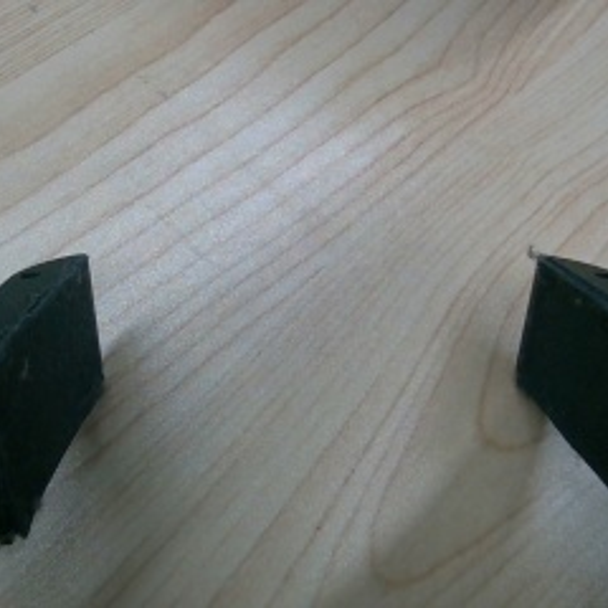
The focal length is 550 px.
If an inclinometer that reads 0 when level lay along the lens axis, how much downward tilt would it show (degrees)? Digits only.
66
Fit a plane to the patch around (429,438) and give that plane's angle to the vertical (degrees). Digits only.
90
